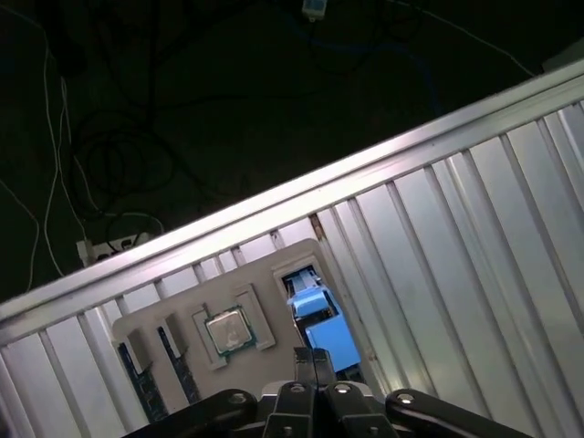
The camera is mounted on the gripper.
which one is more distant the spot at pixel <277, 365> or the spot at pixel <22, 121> Looks like the spot at pixel <22, 121>.
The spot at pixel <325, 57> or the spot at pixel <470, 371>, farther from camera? My answer is the spot at pixel <325, 57>.
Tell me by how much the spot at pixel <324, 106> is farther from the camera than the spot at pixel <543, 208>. Depth difference is 820 mm.
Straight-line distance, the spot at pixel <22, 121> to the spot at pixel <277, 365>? About 1284 mm apart.
